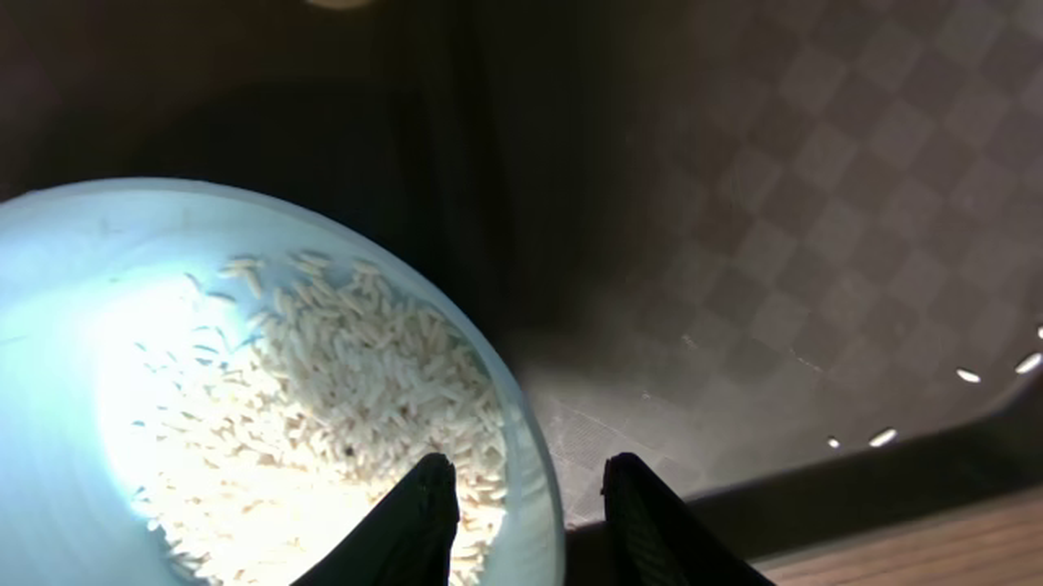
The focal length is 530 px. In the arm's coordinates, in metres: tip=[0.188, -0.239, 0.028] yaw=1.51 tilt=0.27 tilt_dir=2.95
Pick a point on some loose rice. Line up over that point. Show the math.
Loose rice: at (326, 383)
Spot straight below the gripper: (518, 436)
Error right in the picture ≈ -0.042 m
Error up in the picture ≈ 0.009 m
Picture right, in the arm's axes = (cos(yaw), sin(yaw)) = (cos(1.51), sin(1.51)) = (0.061, 0.998)
Picture up, in the arm's axes = (-sin(yaw), cos(yaw)) = (-0.998, 0.061)
Move = error right · picture right + error up · picture up = -0.042 · (0.061, 0.998) + 0.009 · (-0.998, 0.061) = (-0.012, -0.041) m
Goal = tip + move = (0.188, -0.239) + (-0.012, -0.041) = (0.176, -0.280) m
Length of the move = √((-0.012)² + (-0.041)²) = 0.043 m
Lined up before moving (within 0.02 m)? 0.043 ≥ 0.02, so no
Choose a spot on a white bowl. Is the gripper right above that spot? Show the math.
White bowl: at (67, 310)
Spot straight below the gripper: (518, 436)
Error right in the picture ≈ -0.093 m
Error up in the picture ≈ 0.026 m
Picture right, in the arm's axes = (cos(yaw), sin(yaw)) = (cos(1.51), sin(1.51)) = (0.061, 0.998)
Picture up, in the arm's axes = (-sin(yaw), cos(yaw)) = (-0.998, 0.061)
Move = error right · picture right + error up · picture up = -0.093 · (0.061, 0.998) + 0.026 · (-0.998, 0.061) = (-0.032, -0.091) m
Goal = tip + move = (0.188, -0.239) + (-0.032, -0.091) = (0.156, -0.330) m
Length of the move = √((-0.032)² + (-0.091)²) = 0.096 m
Lined up (within 0.02 m)? 0.096 ≥ 0.02, so no
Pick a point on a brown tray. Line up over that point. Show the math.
Brown tray: at (766, 244)
Spot straight below the gripper: (518, 436)
Error right in the picture ≈ 0.059 m
Error up in the picture ≈ 0.040 m
Picture right, in the arm's axes = (cos(yaw), sin(yaw)) = (cos(1.51), sin(1.51)) = (0.061, 0.998)
Picture up, in the arm's axes = (-sin(yaw), cos(yaw)) = (-0.998, 0.061)
Move = error right · picture right + error up · picture up = 0.059 · (0.061, 0.998) + 0.040 · (-0.998, 0.061) = (-0.036, 0.061) m
Goal = tip + move = (0.188, -0.239) + (-0.036, 0.061) = (0.152, -0.178) m
Length of the move = √((-0.036)² + 0.061²) = 0.071 m
Lined up before moving (within 0.02 m)? 0.071 ≥ 0.02, so no
